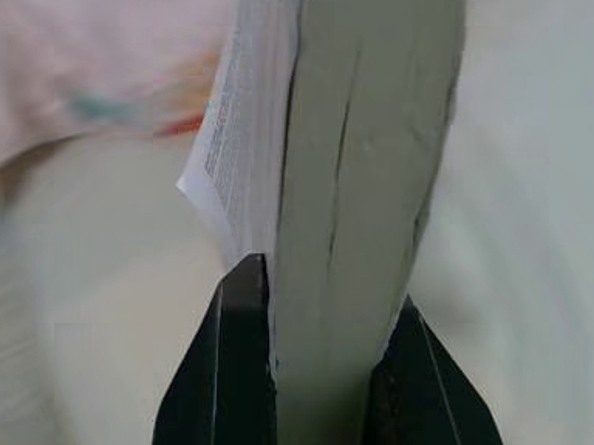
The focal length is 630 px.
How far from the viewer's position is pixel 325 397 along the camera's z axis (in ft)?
0.247

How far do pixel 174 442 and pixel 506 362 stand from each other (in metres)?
0.209

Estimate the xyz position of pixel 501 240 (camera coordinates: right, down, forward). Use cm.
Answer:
(8.3, 0.7, 26.6)

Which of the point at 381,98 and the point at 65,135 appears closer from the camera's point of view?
the point at 381,98

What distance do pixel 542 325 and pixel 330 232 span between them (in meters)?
0.212

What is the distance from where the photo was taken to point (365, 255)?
67mm

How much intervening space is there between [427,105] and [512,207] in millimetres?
222

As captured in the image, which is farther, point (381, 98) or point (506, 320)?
point (506, 320)

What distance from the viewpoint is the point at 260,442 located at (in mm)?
65

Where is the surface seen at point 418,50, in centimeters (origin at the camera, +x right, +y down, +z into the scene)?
(1.1, -1.6, 6.0)

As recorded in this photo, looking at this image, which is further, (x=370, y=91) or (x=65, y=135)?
(x=65, y=135)

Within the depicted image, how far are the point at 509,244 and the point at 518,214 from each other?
14 mm

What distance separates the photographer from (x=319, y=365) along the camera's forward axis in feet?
0.239

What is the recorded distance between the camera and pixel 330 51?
0.059 m

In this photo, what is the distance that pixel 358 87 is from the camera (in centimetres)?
6.1

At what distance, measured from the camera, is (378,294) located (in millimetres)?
69

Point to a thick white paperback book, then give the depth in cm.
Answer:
(355,107), 6.1 cm

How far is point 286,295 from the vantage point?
6.8 centimetres
